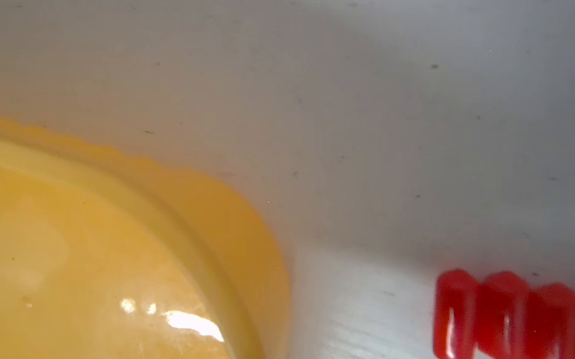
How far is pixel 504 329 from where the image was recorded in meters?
0.122

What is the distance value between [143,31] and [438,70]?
3.79 inches

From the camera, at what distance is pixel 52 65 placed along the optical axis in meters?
0.151

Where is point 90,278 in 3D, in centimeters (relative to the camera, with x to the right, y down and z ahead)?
(-7.7, 3.6, 15.6)

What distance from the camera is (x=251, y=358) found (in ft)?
0.268

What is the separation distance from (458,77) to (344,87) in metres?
0.031

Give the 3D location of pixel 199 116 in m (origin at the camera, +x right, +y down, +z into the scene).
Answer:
(-0.031, -0.020, 0.140)

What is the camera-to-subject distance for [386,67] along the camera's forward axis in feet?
0.410

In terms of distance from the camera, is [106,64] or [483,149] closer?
[483,149]

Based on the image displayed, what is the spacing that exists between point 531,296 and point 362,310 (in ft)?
0.153

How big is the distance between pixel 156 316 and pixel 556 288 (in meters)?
0.127

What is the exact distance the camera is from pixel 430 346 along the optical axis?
0.448ft

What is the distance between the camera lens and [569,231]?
0.123m

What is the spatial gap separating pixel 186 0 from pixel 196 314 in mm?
101

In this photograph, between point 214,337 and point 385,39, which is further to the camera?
point 214,337

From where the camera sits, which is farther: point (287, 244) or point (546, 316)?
point (287, 244)

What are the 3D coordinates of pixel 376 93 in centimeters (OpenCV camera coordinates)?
(2.6, -2.4, 12.7)

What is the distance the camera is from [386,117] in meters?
0.127

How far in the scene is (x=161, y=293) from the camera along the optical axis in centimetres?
15.0

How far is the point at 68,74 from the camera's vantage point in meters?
0.149
